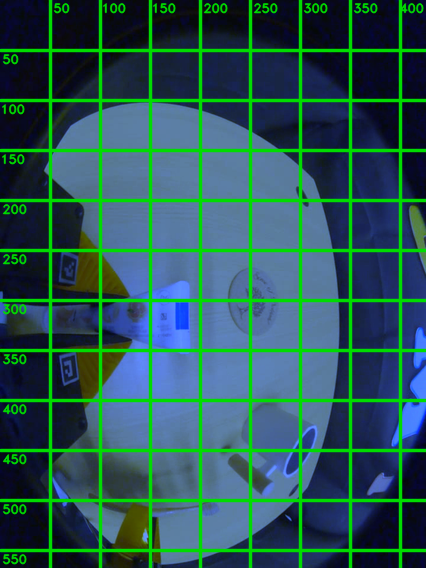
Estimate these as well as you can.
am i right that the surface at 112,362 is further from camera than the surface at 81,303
yes

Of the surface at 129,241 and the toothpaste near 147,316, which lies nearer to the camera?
the toothpaste near 147,316

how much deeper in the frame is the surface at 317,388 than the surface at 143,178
6.1 inches

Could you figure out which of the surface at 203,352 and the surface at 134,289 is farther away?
the surface at 203,352

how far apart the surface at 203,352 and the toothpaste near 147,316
5.8 inches

